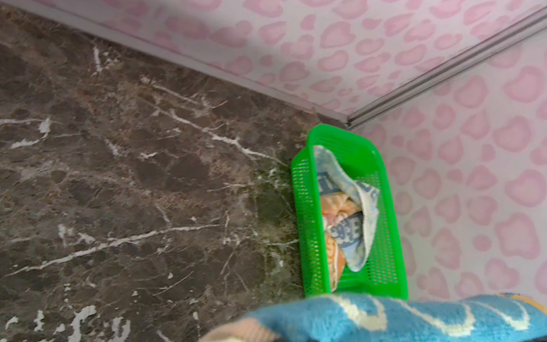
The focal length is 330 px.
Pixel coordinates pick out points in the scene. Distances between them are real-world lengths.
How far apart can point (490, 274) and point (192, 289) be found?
610mm

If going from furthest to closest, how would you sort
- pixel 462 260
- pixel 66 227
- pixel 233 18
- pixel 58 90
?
pixel 462 260 > pixel 233 18 > pixel 58 90 > pixel 66 227

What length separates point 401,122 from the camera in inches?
34.45

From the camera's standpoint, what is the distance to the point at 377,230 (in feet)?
2.528

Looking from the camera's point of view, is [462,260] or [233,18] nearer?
[233,18]

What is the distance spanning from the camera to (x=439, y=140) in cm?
79.5

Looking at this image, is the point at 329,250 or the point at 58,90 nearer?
the point at 58,90

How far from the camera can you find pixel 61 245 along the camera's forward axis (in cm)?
43.3

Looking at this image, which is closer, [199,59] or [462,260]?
[199,59]

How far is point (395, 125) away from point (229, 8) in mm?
539

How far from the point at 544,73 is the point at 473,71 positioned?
13.6 cm

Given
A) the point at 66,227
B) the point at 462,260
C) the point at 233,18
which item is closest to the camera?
the point at 66,227

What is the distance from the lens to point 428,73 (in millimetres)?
803

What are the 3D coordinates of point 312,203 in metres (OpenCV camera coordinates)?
(0.075, 0.057, 0.627)

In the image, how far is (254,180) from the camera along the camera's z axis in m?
0.657

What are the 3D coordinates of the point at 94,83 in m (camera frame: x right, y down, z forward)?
(-0.266, -0.123, 0.516)

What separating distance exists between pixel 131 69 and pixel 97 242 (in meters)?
0.264

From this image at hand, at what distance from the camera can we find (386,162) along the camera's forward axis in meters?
0.902

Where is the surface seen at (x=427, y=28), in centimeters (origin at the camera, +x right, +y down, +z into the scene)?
(31.3, -27.1, 65.8)

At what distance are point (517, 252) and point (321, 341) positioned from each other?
747 millimetres

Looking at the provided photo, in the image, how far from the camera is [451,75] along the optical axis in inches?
30.29

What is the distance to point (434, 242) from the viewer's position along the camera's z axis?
2.569 ft

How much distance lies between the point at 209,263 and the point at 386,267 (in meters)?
0.409
